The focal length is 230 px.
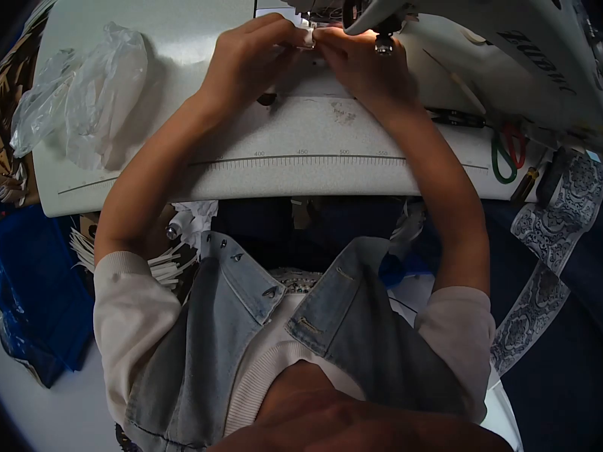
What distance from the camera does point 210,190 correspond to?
27.2 centimetres

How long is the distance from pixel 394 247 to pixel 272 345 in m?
0.83

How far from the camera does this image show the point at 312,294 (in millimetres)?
244

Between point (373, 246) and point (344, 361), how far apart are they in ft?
0.97

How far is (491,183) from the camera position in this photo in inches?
11.07

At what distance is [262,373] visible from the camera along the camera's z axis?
0.18 metres

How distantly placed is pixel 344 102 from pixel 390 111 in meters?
0.06

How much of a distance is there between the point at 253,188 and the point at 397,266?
35.84 inches

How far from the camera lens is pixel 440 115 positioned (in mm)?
236

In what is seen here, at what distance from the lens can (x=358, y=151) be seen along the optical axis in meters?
0.26

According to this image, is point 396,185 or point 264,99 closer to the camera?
point 264,99

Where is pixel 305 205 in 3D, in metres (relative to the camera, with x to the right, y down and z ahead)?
(0.011, -0.054, 0.610)

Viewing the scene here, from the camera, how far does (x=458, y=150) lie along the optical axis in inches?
10.12

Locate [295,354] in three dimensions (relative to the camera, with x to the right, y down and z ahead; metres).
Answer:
(-0.007, 0.135, 0.217)

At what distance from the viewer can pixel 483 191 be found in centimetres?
28.7

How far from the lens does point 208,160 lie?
0.25m

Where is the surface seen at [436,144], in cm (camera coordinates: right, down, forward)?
(14.5, -8.9, 20.8)

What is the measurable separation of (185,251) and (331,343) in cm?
92.6

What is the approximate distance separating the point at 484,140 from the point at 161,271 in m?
1.03

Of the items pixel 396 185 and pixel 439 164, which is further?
pixel 396 185
